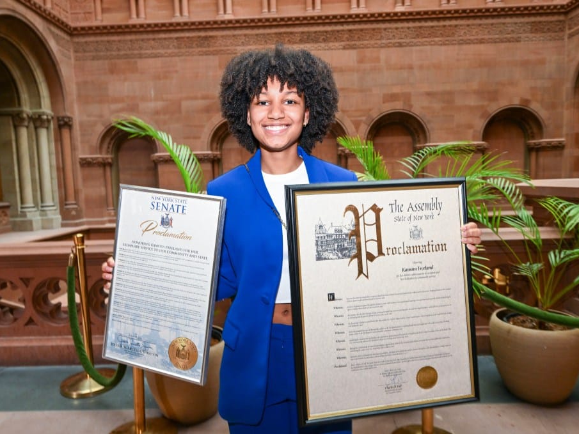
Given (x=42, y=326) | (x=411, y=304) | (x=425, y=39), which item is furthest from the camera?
(x=425, y=39)

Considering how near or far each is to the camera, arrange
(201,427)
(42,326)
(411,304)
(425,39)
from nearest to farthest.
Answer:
(411,304) → (201,427) → (42,326) → (425,39)

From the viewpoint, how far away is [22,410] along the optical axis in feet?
9.18

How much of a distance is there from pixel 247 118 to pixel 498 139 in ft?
39.4

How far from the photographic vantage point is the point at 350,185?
4.64 feet

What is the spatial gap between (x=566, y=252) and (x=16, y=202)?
11688 millimetres

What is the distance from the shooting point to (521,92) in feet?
36.3

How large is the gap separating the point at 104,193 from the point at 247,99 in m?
11.2

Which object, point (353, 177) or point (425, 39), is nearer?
point (353, 177)

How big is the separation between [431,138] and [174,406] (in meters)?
10.3

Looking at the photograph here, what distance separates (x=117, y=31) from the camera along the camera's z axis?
11.0 metres

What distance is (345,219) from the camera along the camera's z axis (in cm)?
143

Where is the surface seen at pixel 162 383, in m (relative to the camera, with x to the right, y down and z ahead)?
(-0.81, 1.07, 2.55)

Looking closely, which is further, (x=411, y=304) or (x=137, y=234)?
(x=137, y=234)

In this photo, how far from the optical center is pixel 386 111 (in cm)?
1102

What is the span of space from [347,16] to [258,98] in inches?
418

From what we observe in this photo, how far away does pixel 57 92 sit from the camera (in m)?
10.7

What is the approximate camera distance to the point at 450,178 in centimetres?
152

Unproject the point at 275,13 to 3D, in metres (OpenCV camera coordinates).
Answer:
(-0.39, -5.57, 10.93)

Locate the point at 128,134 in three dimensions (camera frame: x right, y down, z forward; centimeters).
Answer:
(-475, -244, 1178)

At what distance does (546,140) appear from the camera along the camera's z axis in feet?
36.8

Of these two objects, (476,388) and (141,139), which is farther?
(141,139)

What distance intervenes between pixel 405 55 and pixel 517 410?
10146 mm
